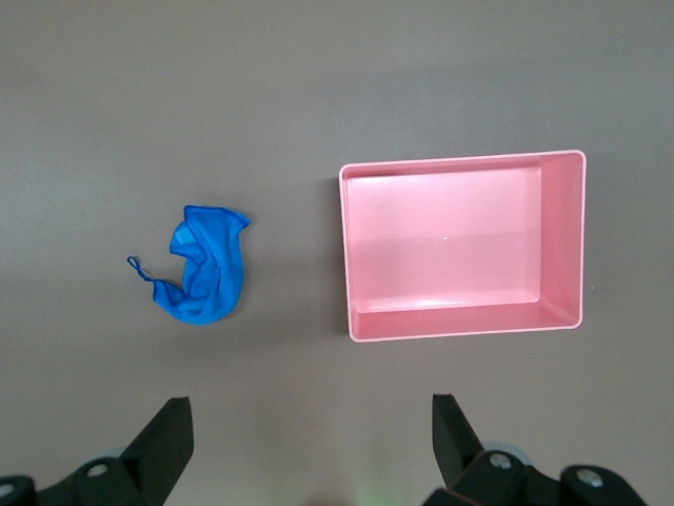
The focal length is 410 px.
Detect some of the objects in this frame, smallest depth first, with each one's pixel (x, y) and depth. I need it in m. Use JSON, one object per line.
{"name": "blue drawstring pouch", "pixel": [207, 238], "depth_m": 0.611}
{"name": "pink plastic bin", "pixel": [494, 244], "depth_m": 0.634}

